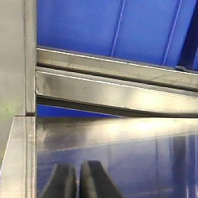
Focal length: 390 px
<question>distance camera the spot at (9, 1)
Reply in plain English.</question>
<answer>The distance from the camera to the spot at (9, 1) is 57.1 cm.</answer>
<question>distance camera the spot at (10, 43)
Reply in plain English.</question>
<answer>The distance from the camera to the spot at (10, 43) is 59.2 cm.</answer>
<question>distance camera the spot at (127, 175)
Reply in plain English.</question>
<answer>The distance from the camera to the spot at (127, 175) is 47.6 cm.</answer>
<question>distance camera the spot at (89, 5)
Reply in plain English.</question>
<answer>The distance from the camera to the spot at (89, 5) is 68.9 cm.</answer>
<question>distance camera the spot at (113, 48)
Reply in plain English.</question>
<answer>The distance from the camera to the spot at (113, 48) is 72.2 cm.</answer>
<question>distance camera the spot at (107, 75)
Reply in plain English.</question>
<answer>The distance from the camera to the spot at (107, 75) is 69.0 cm.</answer>
